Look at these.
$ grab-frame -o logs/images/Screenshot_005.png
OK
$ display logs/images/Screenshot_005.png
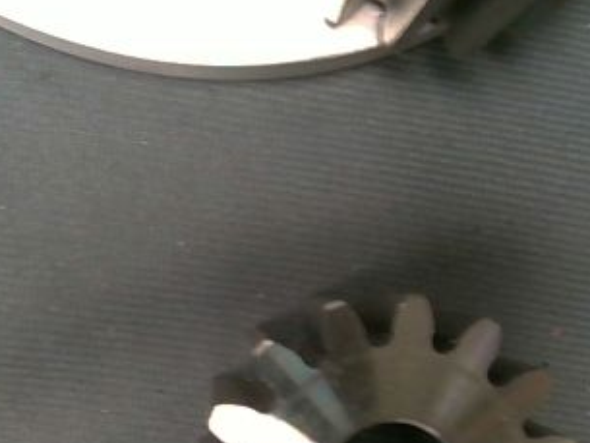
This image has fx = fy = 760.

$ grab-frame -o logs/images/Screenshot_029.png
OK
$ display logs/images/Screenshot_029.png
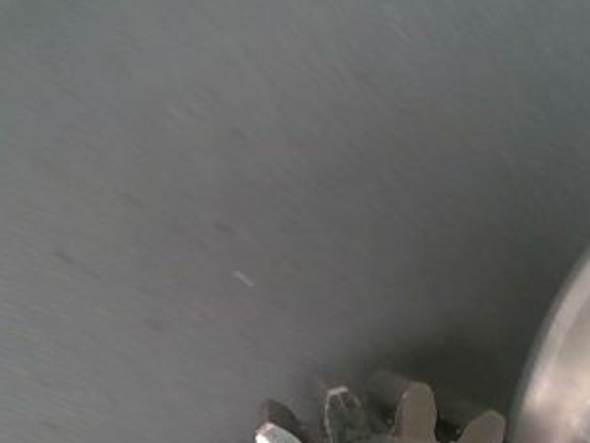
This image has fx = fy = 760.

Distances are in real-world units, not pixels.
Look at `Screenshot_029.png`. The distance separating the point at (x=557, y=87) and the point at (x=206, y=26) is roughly 5.7 centimetres.
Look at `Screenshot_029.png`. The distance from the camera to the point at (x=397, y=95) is 12.3 centimetres.
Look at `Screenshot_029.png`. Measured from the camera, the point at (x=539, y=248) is 11.8 centimetres away.
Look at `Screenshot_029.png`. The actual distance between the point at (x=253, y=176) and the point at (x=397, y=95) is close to 2.6 centimetres.
